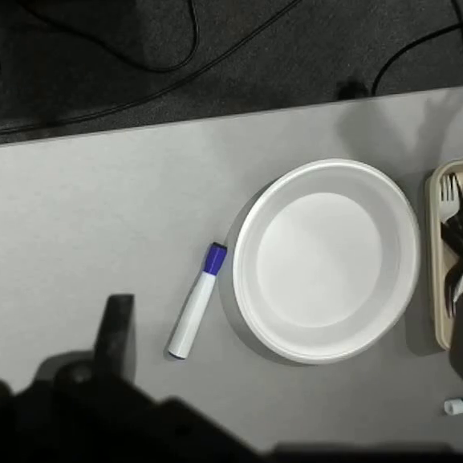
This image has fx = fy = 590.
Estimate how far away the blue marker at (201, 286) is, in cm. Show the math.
True size: about 13.1 cm
Endpoints: (175, 358), (217, 243)
Size in the image = sqrt((217 - 175)^2 + (358 - 243)^2) = 122 px
Depth = focal length * true size / size in the image = 590 * 13.1 / 122 = 63.4 cm
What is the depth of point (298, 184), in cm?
62.5
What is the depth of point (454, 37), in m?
1.460
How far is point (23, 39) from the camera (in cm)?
122.5
